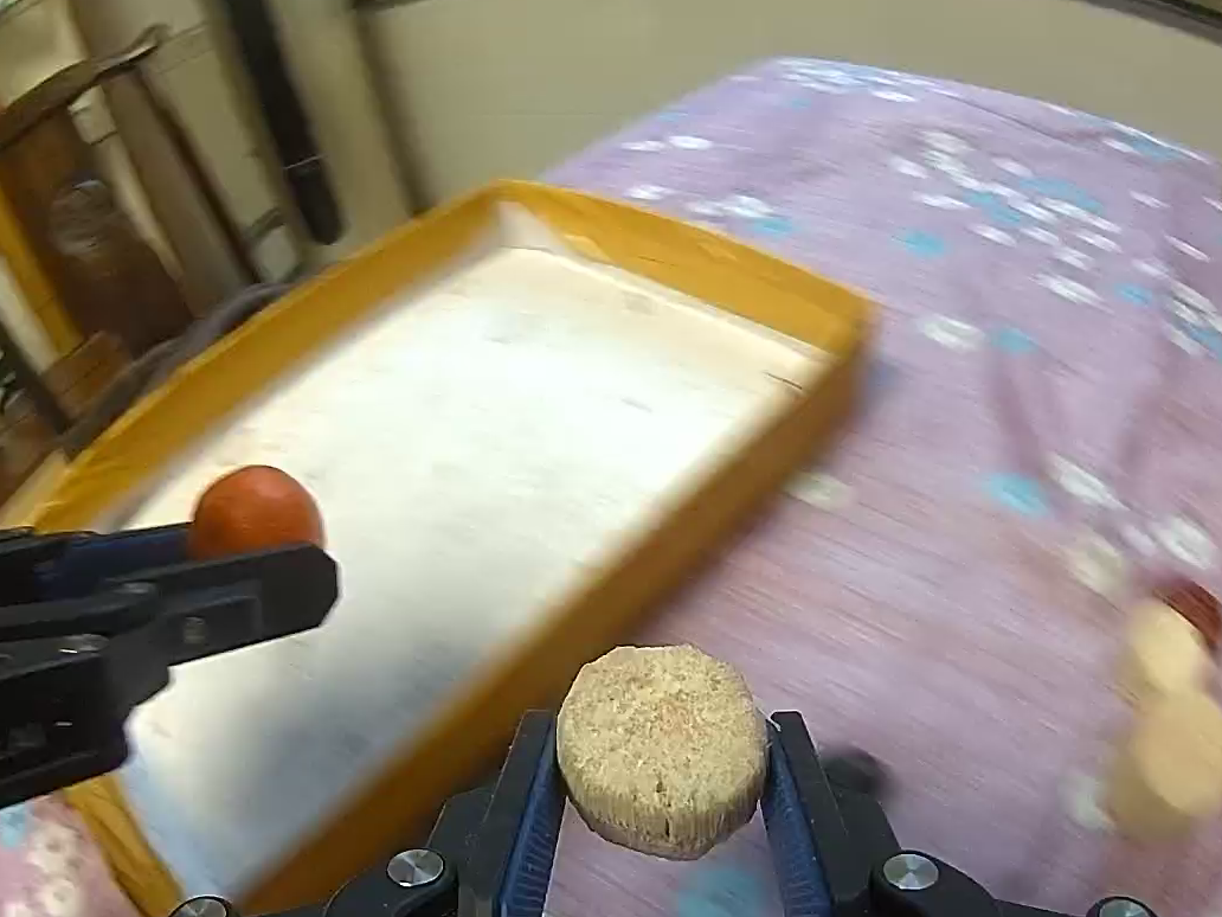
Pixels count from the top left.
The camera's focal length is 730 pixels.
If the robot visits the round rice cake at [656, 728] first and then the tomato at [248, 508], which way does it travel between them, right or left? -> Left.
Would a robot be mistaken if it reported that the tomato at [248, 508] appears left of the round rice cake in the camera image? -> No.
